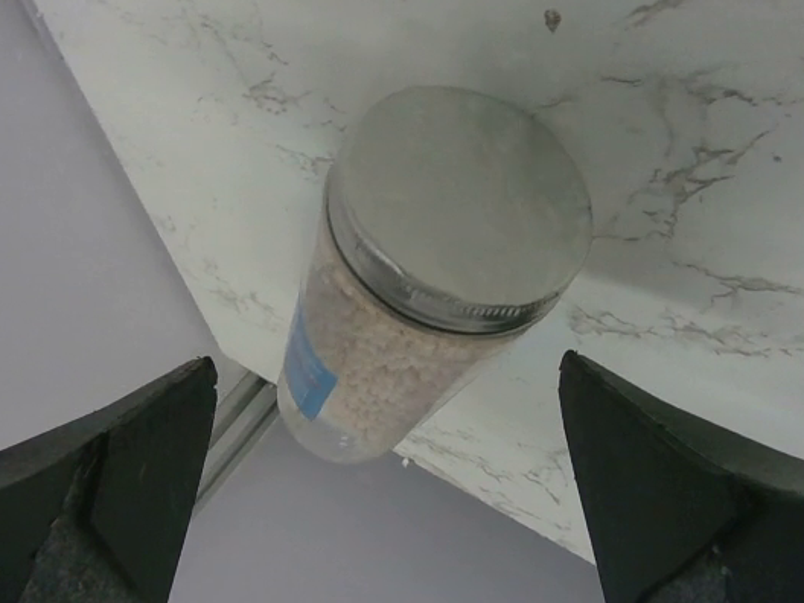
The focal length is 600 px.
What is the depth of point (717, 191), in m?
0.128
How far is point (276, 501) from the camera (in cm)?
42.9
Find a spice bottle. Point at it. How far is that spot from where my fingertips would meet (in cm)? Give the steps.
Where the fingertips would meet: at (387, 363), depth ~ 14.9 cm
Spice bottle: at (454, 232), depth ~ 12.0 cm
Forward = object depth - fingertip depth = 12.0 - 14.9 = -2.9 cm
Right of the fingertips ~ 1.4 cm
Down from the fingertips ~ -3.0 cm
Total distance = sqrt(forward**2 + right**2 + down**2) = sqrt((-2.9)**2 + 1.4**2 + (-3.0)**2) = 4.4 cm
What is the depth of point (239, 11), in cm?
17.1
